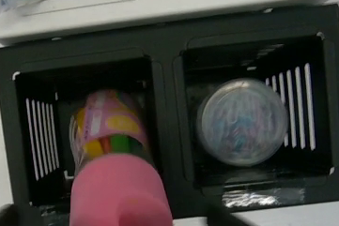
[request] how wide the small round grey-blue pot located at (242, 121) is?
[A] 1.1 inches
[B] 0.5 inches
[C] 2.4 inches
[reply] C
[request] Let me know the depth of the white container located at (164, 2).
[A] 1.9 inches
[B] 7.7 inches
[C] 3.9 inches
[reply] B
[request] Which is closer: the black container located at (164, 34), the small round grey-blue pot located at (242, 121)?
[A] the small round grey-blue pot
[B] the black container
[reply] B
